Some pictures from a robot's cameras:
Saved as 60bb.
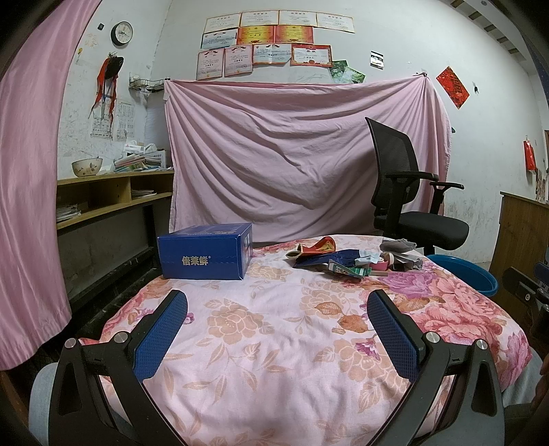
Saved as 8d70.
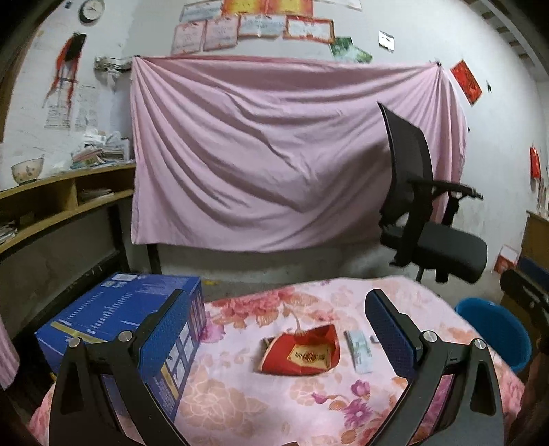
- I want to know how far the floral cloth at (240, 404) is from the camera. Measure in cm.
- 14.5 cm.
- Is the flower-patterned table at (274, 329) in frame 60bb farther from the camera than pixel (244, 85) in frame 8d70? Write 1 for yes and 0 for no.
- 0
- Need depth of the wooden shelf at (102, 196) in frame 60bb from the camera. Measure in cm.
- 74.1 cm.
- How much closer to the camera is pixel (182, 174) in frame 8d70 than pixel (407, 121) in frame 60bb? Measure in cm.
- 17.7 cm.
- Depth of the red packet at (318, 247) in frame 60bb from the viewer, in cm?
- 42.3 cm.
